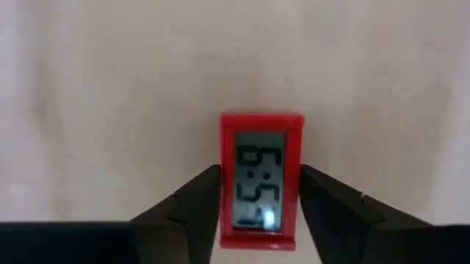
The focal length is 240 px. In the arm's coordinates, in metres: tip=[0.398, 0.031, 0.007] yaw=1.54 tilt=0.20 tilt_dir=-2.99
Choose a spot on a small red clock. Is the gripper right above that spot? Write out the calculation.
Small red clock: at (261, 177)
Where the gripper would land: (259, 173)
Gap right in the image ≈ 0.001 m
Gap up in the image ≈ 0.001 m
Image right, in the arm's axes = (cos(yaw), sin(yaw)) = (cos(1.54), sin(1.54)) = (0.031, 1.000)
Image up, in the arm's axes = (-sin(yaw), cos(yaw)) = (-1.000, 0.031)
Move = gap right × image right + gap up × image up = 0.001 × (0.031, 1.000) + 0.001 × (-1.000, 0.031) = (-0.001, 0.001) m
New position = tip + move = (0.398, 0.031) + (-0.001, 0.001) = (0.397, 0.032) m
Length of the move = √((-0.001)² + 0.001²) = 0.001 m
Lined up (within 0.02 m)? 0.001 < 0.02, so yes
